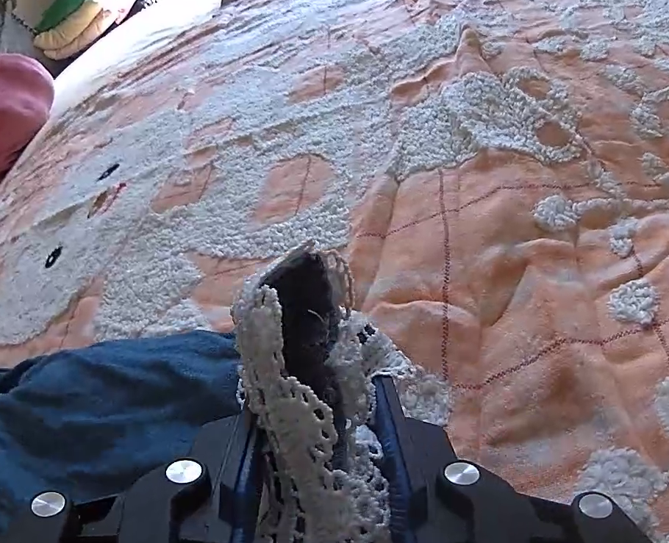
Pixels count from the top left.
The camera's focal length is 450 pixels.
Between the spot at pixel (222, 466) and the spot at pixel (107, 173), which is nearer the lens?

spot at pixel (222, 466)

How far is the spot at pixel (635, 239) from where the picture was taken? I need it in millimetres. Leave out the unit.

136

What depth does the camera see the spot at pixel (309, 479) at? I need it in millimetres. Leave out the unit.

89

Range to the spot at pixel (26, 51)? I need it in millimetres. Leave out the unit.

1691

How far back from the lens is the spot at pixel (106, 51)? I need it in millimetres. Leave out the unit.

1261

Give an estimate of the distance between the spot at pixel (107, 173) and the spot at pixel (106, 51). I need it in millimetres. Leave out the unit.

1203

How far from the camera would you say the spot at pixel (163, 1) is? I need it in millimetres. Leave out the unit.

1575

